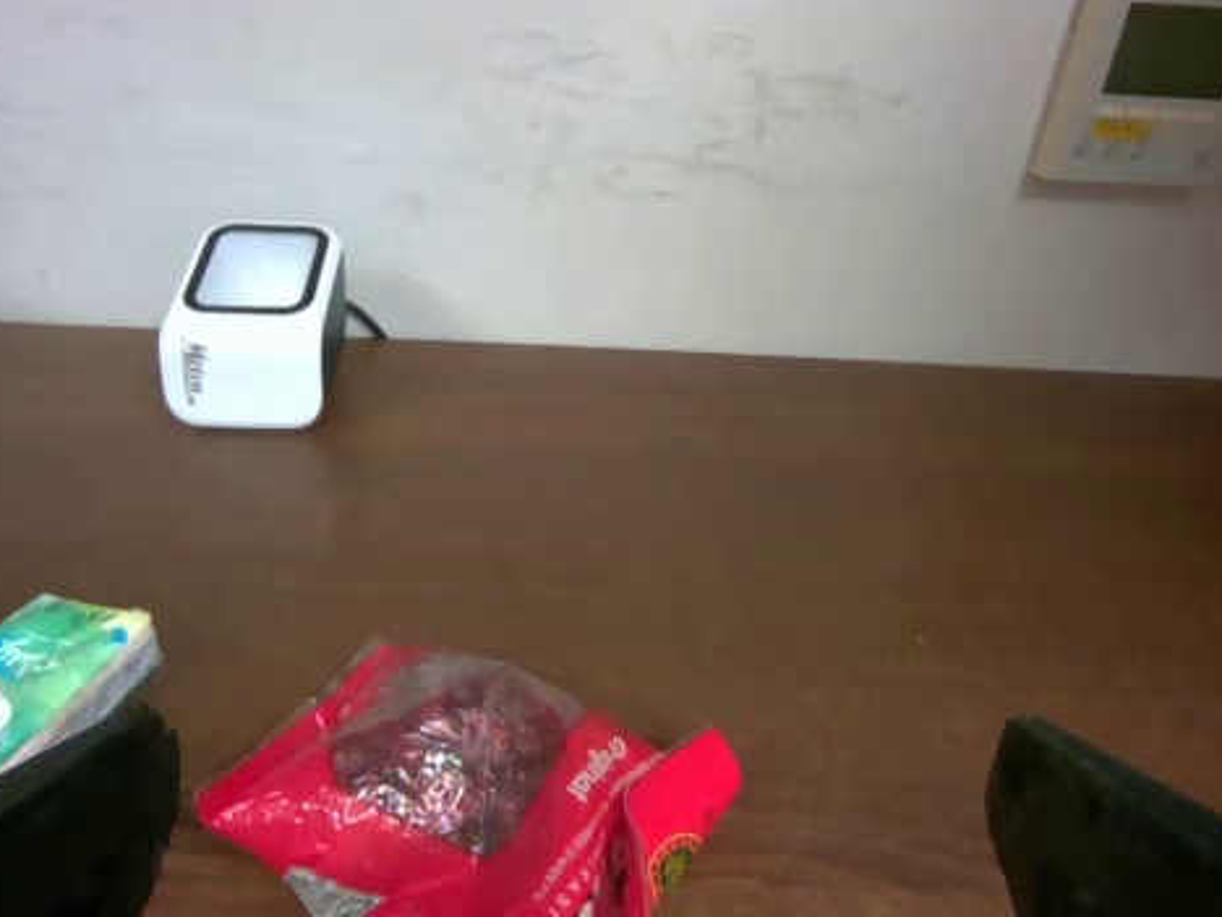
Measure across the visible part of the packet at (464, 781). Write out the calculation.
Actual size ≈ 16.8 cm
Opposite edges: (212, 781), (740, 781)
Size in pixels = 740 − 212 = 528 px
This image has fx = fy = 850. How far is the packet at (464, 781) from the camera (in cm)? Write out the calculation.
Distance from the camera = focal length × actual size / size in pixels = 850 × 16.8 / 528 = 27.0 cm
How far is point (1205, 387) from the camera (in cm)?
63.8
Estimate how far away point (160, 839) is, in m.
0.092
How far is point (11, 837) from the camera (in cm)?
6.8
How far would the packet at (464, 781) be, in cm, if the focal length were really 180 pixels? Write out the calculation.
Distance from the camera = focal length × actual size / size in pixels = 180 × 16.8 / 528 = 5.7 cm
